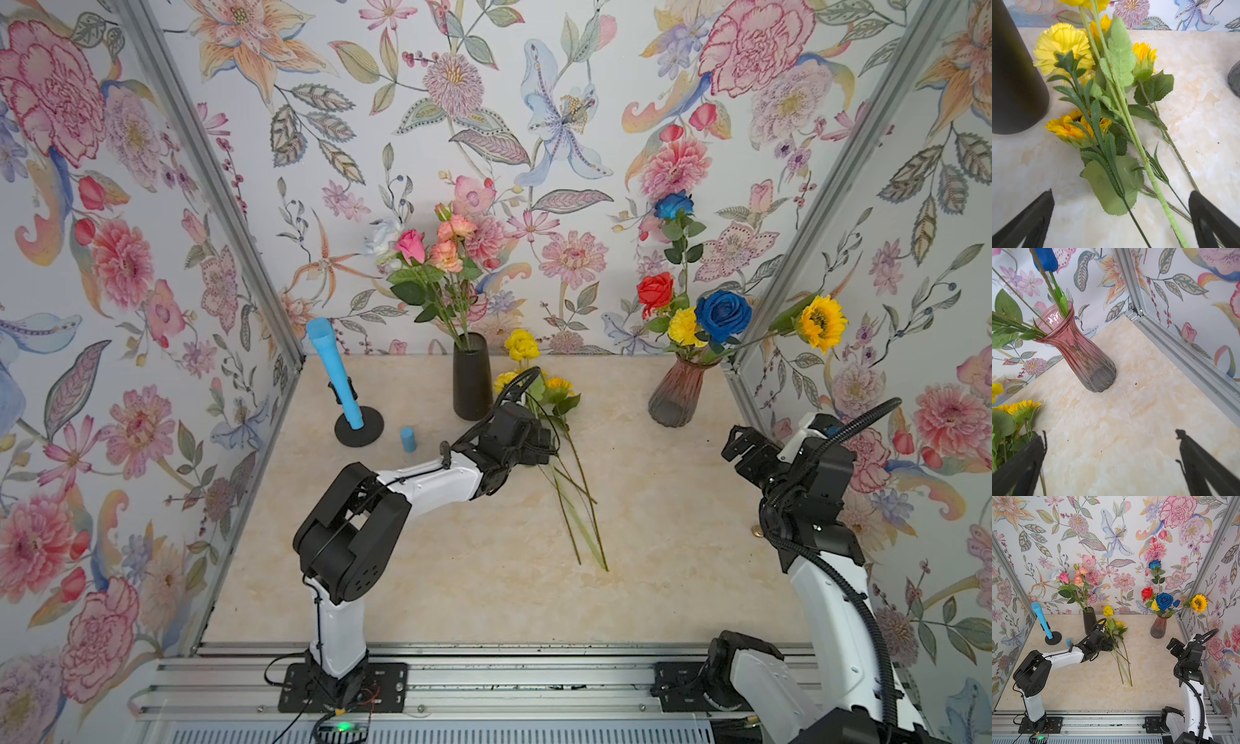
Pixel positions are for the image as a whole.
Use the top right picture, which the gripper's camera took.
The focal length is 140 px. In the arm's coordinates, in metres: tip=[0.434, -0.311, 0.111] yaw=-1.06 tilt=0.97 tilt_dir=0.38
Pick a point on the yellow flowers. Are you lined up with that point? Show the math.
Yellow flowers: pixel (1062, 46)
Spot straight below the gripper: (1109, 200)
Error right in the image ≈ -0.064 m
Error up in the image ≈ 0.137 m
Image right, in the arm's axes = (cos(yaw), sin(yaw)) = (cos(-1.06), sin(-1.06)) = (0.489, -0.872)
Image up, in the arm's axes = (-sin(yaw), cos(yaw)) = (0.872, 0.489)
Move = error right × image right + error up × image up = -0.064 × (0.489, -0.872) + 0.137 × (0.872, 0.489) = (0.088, 0.123) m
Goal = tip + move = (0.434, -0.311) + (0.088, 0.123) = (0.522, -0.188) m
Distance to move = √(0.088² + 0.123²) = 0.151 m
Lined up (within 0.02 m)? 0.151 ≥ 0.02, so no
